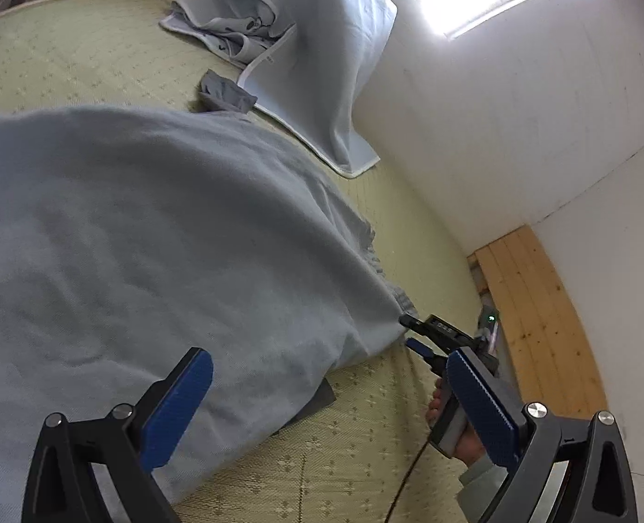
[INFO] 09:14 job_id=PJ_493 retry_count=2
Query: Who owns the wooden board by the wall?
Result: Can't tell from a photo.
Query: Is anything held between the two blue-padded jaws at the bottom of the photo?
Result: No, those two jaws are wide apart with nothing gripped between them.
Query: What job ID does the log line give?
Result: The log line gives the job ID as PJ_493.
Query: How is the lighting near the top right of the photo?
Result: A bright light there is overexposed and shows as a white glare.
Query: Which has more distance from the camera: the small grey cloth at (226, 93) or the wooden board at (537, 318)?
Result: The wooden board
